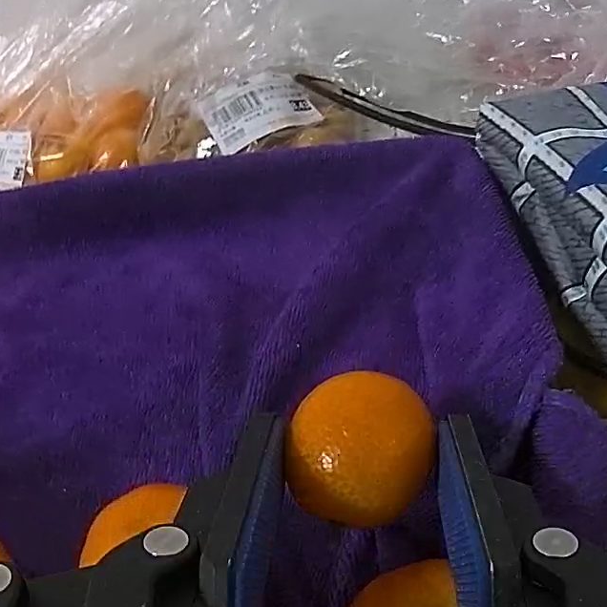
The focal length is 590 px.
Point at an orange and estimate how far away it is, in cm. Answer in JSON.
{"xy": [362, 434], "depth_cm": 10.7}
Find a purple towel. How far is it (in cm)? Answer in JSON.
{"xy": [92, 336], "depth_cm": 20.5}
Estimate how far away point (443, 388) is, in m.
0.16
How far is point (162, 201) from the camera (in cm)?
23.4
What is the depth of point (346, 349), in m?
0.19
